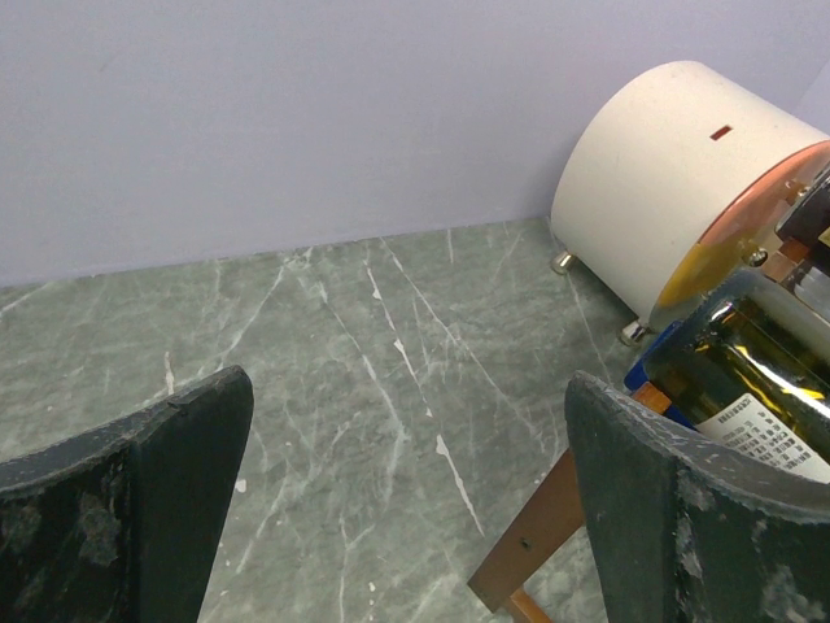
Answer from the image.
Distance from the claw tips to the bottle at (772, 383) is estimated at 16.7 cm.
